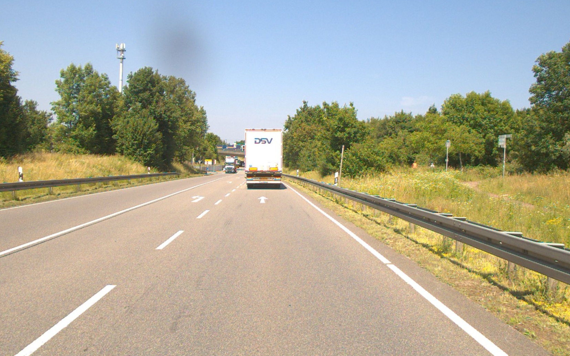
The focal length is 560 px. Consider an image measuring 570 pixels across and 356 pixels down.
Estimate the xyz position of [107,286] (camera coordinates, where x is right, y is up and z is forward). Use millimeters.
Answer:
(-2199, -1286, 6893)

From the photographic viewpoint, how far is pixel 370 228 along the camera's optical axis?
43.2 feet

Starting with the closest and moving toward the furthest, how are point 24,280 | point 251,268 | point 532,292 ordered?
point 532,292 < point 24,280 < point 251,268

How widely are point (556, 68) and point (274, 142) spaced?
75.6 ft

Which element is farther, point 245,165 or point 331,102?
point 331,102

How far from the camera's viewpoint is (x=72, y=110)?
76708 mm

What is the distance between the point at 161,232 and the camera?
1266 centimetres

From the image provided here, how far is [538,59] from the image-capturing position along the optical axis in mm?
46257

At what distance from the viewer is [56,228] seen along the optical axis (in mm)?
13086

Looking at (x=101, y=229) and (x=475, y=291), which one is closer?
(x=475, y=291)

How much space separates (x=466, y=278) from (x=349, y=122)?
1835 inches

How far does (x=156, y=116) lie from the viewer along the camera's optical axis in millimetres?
73293

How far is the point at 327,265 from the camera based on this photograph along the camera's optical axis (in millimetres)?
8573

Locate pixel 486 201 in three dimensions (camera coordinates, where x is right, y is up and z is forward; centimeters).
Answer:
(748, -84, 2073)

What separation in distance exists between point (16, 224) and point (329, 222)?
8051 millimetres

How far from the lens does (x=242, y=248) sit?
1021 centimetres

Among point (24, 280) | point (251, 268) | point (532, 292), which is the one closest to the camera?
point (532, 292)

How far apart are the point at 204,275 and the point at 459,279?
11.4ft

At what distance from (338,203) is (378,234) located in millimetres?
10142

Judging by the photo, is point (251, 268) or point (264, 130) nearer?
point (251, 268)

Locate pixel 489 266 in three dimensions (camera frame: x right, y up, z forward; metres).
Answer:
(2.91, -1.21, 7.98)

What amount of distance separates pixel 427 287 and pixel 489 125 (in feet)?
194

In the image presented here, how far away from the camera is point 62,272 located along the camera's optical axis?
7737 millimetres
